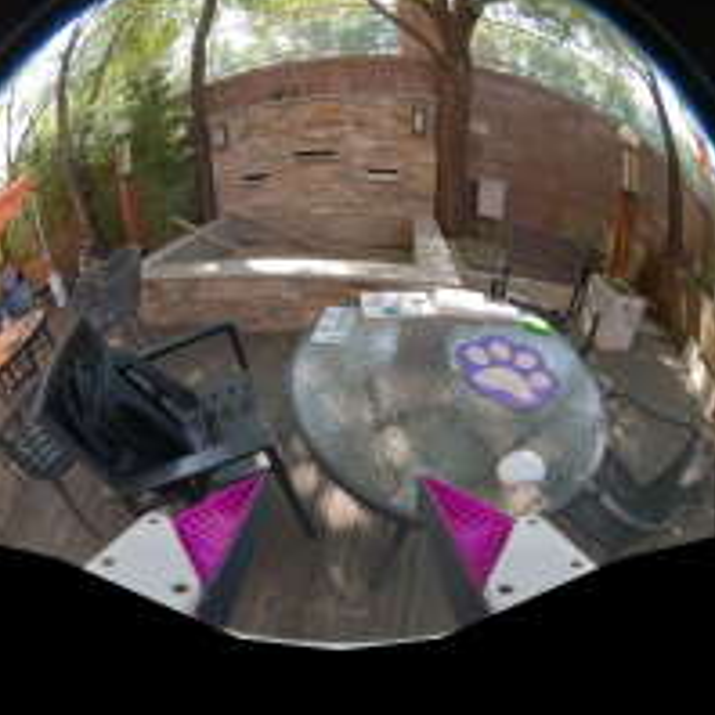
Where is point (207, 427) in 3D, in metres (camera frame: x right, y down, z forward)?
(-0.496, 0.233, 0.949)

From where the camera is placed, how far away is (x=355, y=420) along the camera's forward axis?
0.580 metres

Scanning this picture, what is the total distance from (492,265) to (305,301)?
67.58 inches

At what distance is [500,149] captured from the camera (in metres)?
2.690

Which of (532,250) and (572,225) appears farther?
(572,225)

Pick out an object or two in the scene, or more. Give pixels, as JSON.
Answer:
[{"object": "round glass table", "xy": [388, 413]}]

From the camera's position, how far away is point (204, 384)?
1.719m

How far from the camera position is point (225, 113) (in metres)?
2.545

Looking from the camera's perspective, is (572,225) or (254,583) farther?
(572,225)

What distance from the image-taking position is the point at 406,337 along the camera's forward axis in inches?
31.20

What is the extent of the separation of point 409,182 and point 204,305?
2.410 m

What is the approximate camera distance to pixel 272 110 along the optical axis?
8.329ft

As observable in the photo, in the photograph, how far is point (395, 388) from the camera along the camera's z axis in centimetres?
64.9

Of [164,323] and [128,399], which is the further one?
[164,323]

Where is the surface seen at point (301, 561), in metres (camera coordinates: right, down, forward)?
(-0.192, 0.735, 0.954)

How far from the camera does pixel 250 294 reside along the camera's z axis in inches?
76.82

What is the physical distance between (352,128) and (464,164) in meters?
1.219

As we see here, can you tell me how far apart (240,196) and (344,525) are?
11.939 feet
